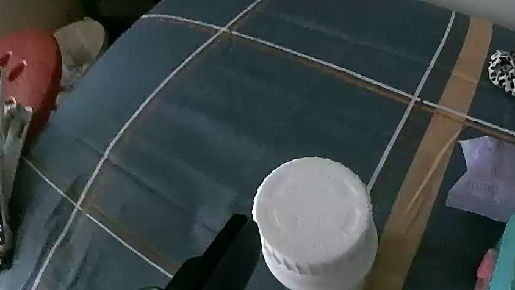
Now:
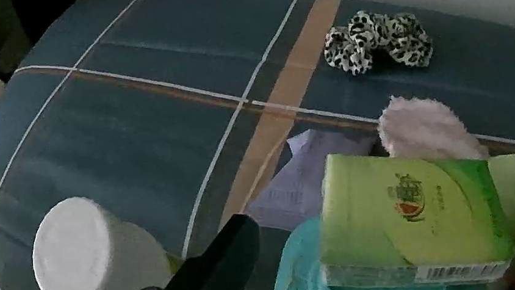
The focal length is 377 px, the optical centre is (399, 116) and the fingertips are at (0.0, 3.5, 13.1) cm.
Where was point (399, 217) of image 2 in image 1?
out of view
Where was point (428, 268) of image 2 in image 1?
out of view
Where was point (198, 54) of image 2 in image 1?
[364, 46]
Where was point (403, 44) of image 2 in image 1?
out of view
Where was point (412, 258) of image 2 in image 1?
out of view
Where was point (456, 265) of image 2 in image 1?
out of view
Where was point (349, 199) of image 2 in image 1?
out of view
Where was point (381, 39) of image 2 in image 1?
out of view
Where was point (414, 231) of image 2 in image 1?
out of view
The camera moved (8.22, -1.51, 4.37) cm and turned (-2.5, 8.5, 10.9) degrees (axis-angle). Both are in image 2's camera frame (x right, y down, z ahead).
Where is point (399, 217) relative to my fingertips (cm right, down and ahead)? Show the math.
In image 1: out of view, so can't triangulate
Estimated depth ≈ 12.0 cm
Right of the camera = (x - centre x) * depth / focal length = (399 - 399) * 12.0 / 377 = 0.0 cm
Down from the camera = (y - centre y) * depth / focal length = (217 - 116) * 12.0 / 377 = 3.2 cm
From the fingertips = (right, down, depth) - fingertips = (0.0, 3.2, 12.0) - (0.0, 3.5, 13.1) = (0.0, -0.3, -1.1) cm
Between the fingers? yes
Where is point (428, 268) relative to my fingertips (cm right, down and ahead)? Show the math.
In image 1: out of view, so can't triangulate
Estimated depth ≈ 11.4 cm
Right of the camera ≈ 0.9 cm
Down from the camera ≈ 4.9 cm
From the fingertips = (right, down, depth) - fingertips = (0.9, 4.9, 11.4) - (0.0, 3.5, 13.1) = (0.9, 1.4, -1.7) cm
Between the fingers? yes
